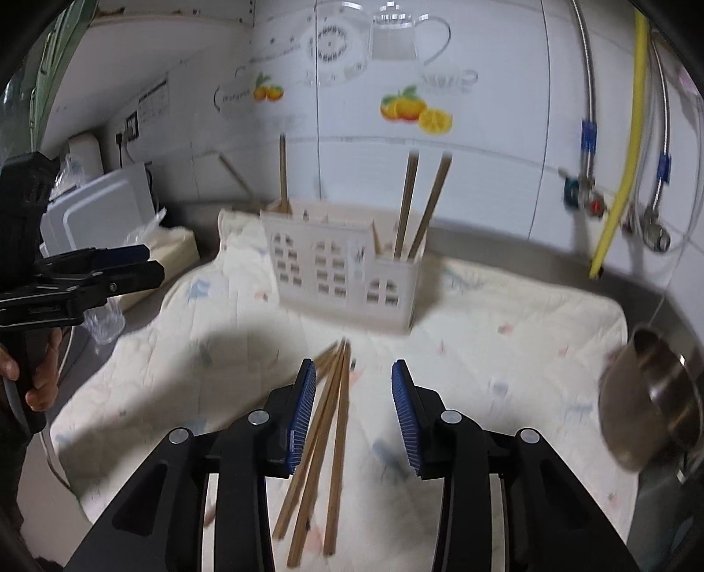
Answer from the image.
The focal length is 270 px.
Tell me the distance from the viewpoint to the white holder at (341, 277). Reply in plain English. The depth is 0.307 m.
How far is the spot at (581, 289) from where the picture was taken? Reply in plain English. Roughly 0.295 m.
From the camera, how far is the spot at (463, 246)? Reply in plain English. That's 0.349 m.
How far is the loose chopsticks at (337, 447) from me, looking through this camera? Reply in plain English. Estimated at 0.215 m.
quick q: the spot at (138, 380) under 0.47 m from the cam? yes
Calculate the distance from the spot at (138, 380) to the quilted cloth at (506, 352). Reply in plain English. Roughly 0.478 m.
